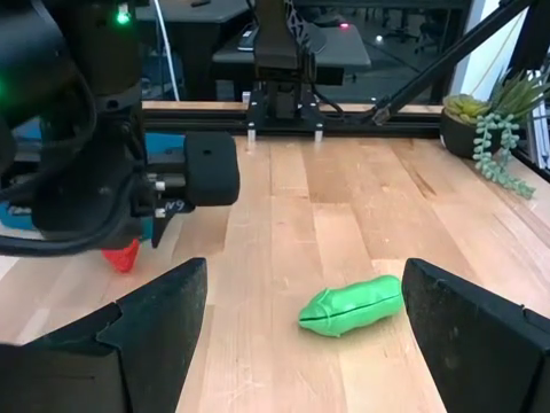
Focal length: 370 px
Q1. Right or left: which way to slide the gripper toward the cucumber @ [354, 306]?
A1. right

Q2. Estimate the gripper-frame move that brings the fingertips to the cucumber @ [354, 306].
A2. right by 1.9 inches / down by 4.0 inches / forward by 5.2 inches

